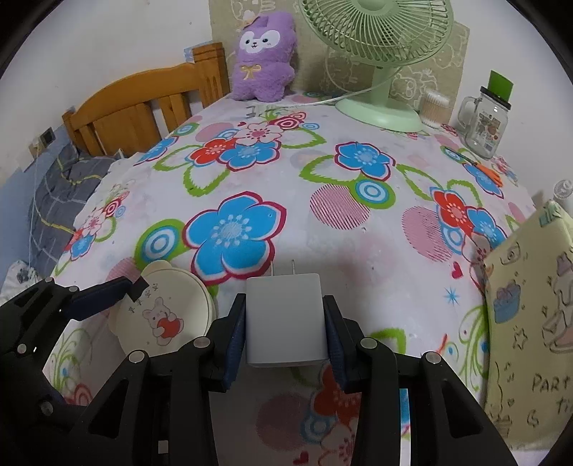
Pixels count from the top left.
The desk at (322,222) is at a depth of 18 centimetres.
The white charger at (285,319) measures 4 centimetres across.
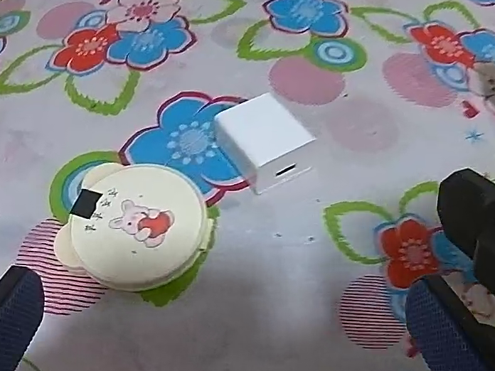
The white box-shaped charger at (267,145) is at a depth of 23 centimetres.
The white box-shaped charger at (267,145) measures 4 centimetres across.
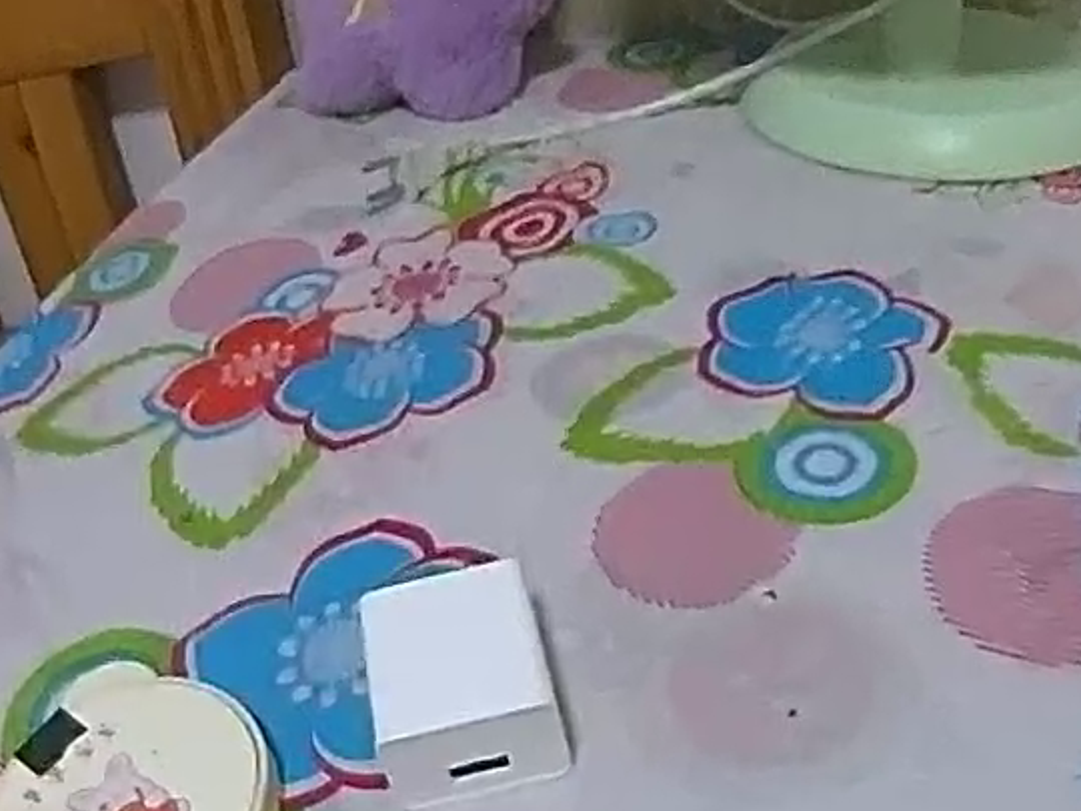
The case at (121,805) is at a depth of 25 centimetres.
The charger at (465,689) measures 4 centimetres across.
